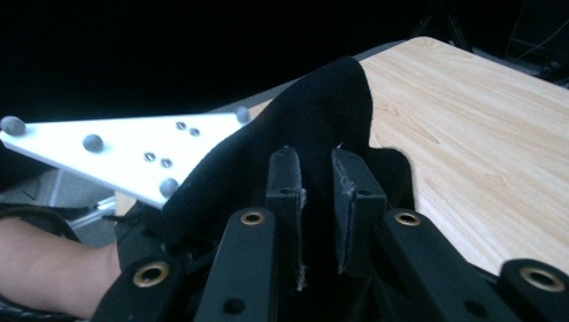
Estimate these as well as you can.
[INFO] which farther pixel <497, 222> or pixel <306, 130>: Pixel <497, 222>.
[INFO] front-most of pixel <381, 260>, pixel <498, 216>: Pixel <381, 260>.
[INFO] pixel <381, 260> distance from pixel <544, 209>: 30.5 centimetres.
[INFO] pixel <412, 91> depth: 43.5 centimetres.
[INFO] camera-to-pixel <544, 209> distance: 27.5 centimetres.
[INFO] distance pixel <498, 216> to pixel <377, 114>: 19.7 centimetres.
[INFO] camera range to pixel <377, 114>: 41.6 centimetres.
